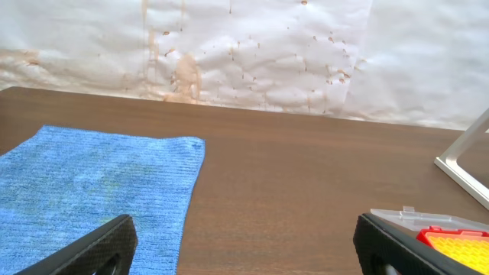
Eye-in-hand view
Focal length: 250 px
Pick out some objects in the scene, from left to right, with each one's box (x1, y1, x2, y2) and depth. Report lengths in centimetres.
1. blue cloth: [0, 126, 205, 274]; 33.1 cm
2. white metal stand: [435, 109, 489, 209]; 46.5 cm

